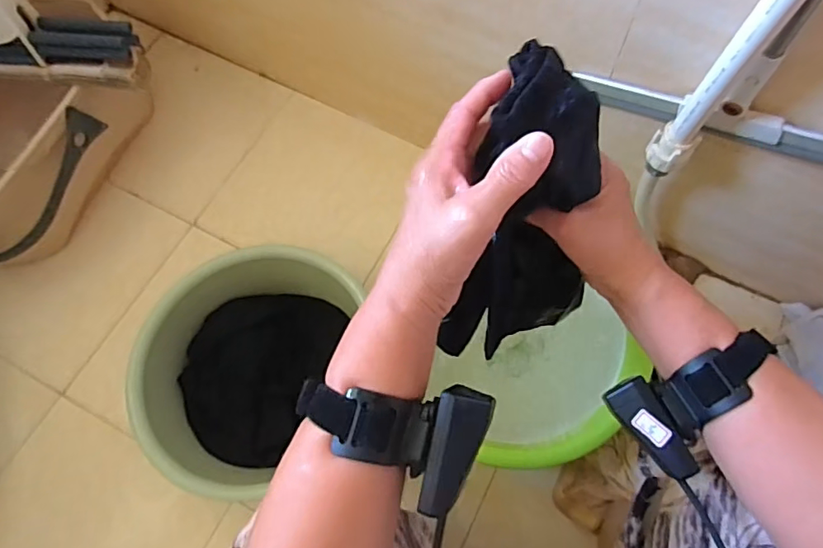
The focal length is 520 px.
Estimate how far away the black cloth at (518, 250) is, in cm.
38.6
